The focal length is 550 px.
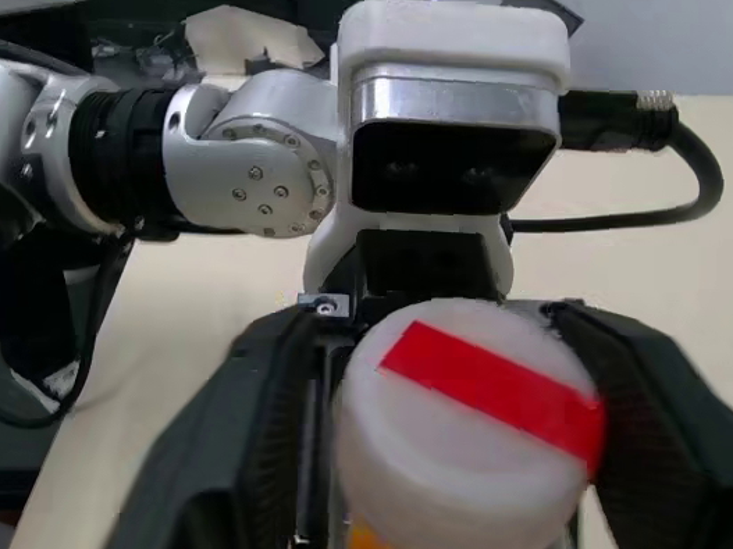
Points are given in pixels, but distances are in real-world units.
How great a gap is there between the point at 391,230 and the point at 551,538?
0.088 m

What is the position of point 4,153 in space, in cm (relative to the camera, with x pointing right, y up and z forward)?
(-14.6, 4.9, 22.2)

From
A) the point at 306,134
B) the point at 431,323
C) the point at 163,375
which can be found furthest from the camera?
the point at 163,375

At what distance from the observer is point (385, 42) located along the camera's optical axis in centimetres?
10.3

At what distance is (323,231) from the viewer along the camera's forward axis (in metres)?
0.177

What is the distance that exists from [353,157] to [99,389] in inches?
9.56

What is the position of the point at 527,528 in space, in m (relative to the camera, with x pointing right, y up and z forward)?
(0.022, -0.035, 0.074)

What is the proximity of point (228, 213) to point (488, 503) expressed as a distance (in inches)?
7.02

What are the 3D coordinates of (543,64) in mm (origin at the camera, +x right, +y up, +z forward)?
(34, 40, 103)

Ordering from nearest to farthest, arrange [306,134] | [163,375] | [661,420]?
[661,420] → [306,134] → [163,375]

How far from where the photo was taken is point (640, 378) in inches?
2.86

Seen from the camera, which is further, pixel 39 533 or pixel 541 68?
pixel 39 533

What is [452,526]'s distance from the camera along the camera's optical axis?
7.3 centimetres

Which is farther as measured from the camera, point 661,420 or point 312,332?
point 312,332

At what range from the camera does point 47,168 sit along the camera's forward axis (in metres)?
0.221

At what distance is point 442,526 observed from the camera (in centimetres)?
7.4

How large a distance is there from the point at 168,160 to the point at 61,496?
16.1cm

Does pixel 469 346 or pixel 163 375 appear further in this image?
pixel 163 375

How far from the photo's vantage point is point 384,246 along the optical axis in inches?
5.58

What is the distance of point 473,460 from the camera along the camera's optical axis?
0.074m

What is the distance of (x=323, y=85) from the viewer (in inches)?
9.16

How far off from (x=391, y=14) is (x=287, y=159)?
109 millimetres

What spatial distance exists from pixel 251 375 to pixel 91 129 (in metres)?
0.189
